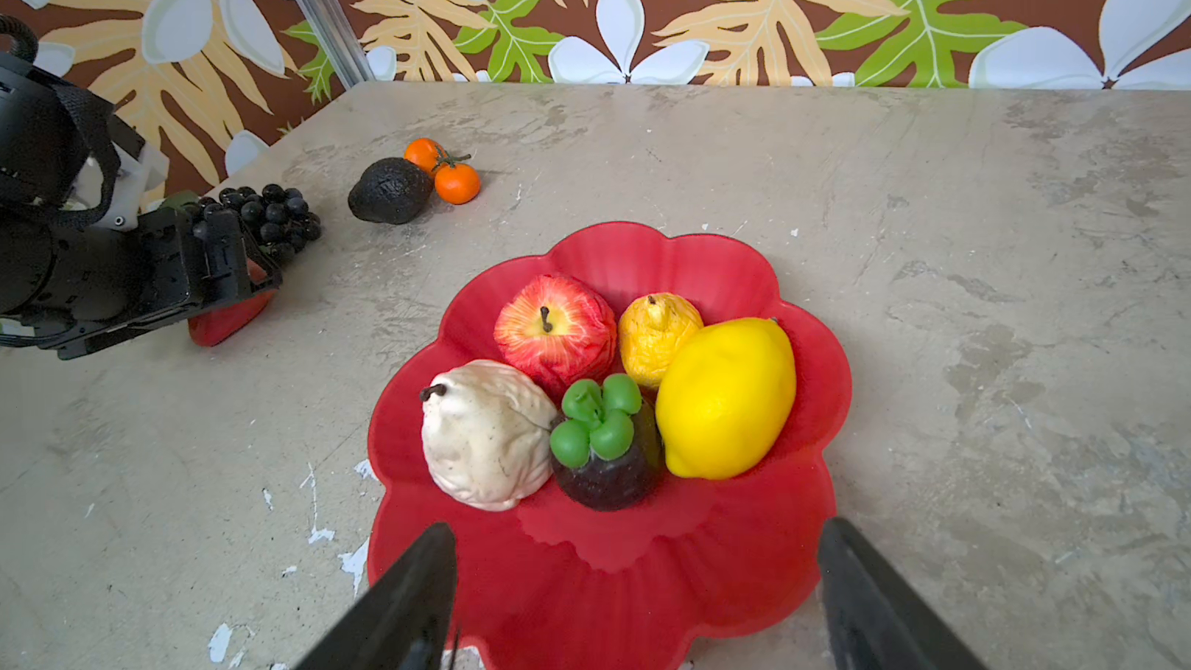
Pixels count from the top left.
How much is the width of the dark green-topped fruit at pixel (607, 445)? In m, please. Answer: approx. 0.053 m
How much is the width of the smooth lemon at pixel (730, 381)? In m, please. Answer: approx. 0.067 m
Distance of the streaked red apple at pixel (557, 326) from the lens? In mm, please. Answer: approx. 282 mm
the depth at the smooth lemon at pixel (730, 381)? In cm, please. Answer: approx. 23.9 cm
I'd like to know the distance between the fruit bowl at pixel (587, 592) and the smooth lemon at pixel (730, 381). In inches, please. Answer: approx. 4.6 in
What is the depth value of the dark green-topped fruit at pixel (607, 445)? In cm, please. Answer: approx. 23.5 cm
